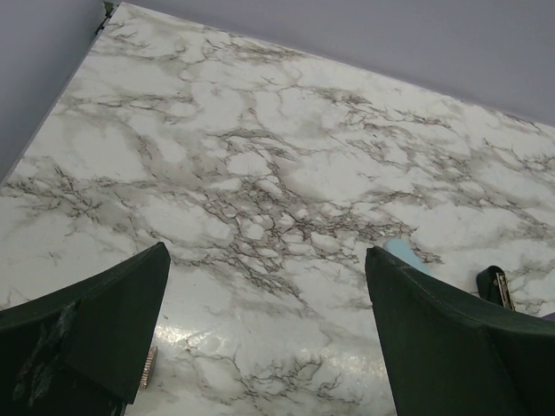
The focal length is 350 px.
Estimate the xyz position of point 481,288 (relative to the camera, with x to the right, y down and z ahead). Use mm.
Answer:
(267, 105, 448)

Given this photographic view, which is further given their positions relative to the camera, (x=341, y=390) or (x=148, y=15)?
(x=148, y=15)

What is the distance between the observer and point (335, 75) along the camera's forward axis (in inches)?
23.16

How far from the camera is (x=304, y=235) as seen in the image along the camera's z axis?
44.2 cm

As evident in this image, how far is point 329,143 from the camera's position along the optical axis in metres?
0.52

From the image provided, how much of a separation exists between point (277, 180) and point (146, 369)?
0.887 ft

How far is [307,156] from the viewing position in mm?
498

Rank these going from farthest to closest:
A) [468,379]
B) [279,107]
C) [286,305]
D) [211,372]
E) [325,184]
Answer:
1. [279,107]
2. [325,184]
3. [286,305]
4. [211,372]
5. [468,379]

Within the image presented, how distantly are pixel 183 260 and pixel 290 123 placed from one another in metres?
0.26

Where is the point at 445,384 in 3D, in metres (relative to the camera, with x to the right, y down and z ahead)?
(0.039, 0.041, 0.079)

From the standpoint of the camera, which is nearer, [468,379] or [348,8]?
[468,379]

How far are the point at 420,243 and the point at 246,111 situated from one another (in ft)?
1.01

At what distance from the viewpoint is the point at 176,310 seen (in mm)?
373

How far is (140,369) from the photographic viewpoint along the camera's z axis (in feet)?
0.39

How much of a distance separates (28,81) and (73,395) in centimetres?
49.6

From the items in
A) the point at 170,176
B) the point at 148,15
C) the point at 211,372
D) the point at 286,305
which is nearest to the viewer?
the point at 211,372

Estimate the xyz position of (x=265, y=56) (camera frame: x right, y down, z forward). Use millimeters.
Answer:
(-20, -251, 576)

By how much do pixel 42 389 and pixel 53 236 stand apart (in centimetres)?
37.0

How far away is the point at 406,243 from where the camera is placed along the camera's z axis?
18.33 inches

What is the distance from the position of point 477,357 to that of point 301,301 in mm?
346

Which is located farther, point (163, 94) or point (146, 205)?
point (163, 94)

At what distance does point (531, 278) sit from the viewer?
47.8 centimetres

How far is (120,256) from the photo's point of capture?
38.7cm
